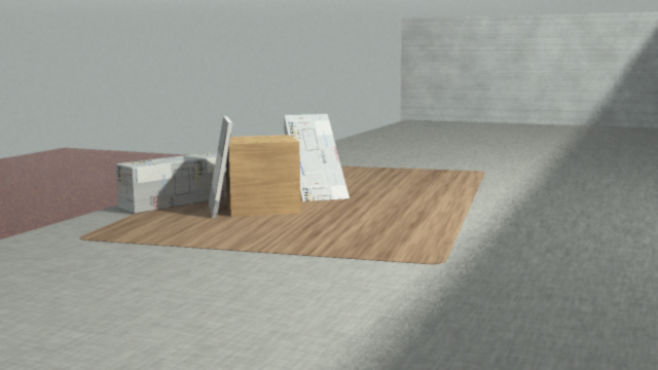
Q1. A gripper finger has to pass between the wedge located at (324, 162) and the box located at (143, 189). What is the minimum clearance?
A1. approximately 0.055 m

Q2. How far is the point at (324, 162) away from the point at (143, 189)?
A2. approximately 0.210 m

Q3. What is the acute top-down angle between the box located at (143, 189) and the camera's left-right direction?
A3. approximately 43°

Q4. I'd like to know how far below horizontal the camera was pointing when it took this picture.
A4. approximately 11°

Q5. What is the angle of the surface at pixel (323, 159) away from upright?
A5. approximately 46°

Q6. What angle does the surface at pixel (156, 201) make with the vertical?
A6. approximately 0°

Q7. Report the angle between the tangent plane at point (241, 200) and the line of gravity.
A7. approximately 0°

